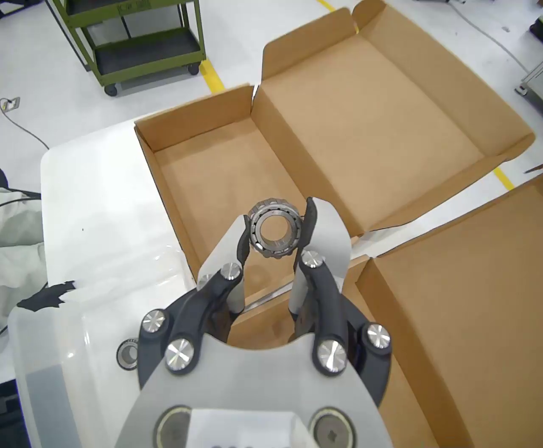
[request] what depth is the metal roller bearing at x=275, y=249 at
[reply] The metal roller bearing at x=275, y=249 sits about 12.9 cm away.
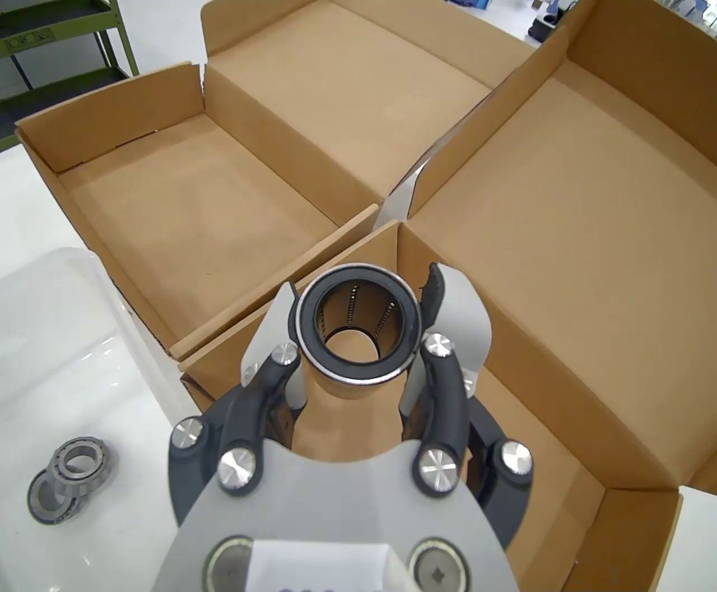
[request] what depth is the surface at x=168, y=139 at
[reply] The surface at x=168, y=139 sits about 33.4 cm away.
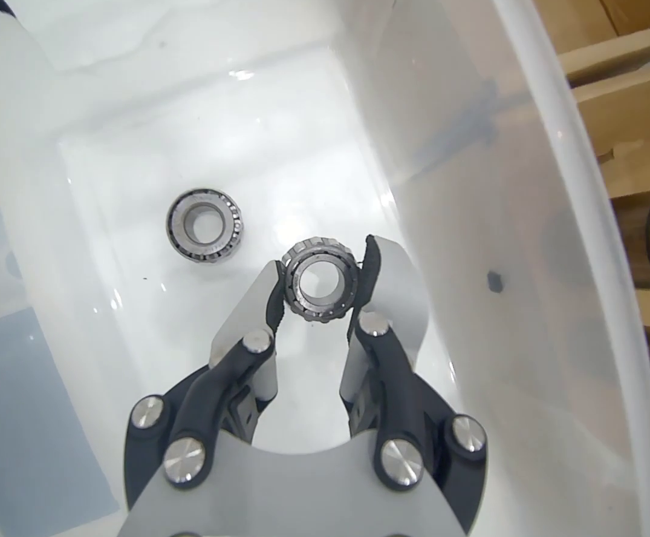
[request] what depth is the bearing at x=319, y=311 at
[reply] The bearing at x=319, y=311 sits about 12.4 cm away.
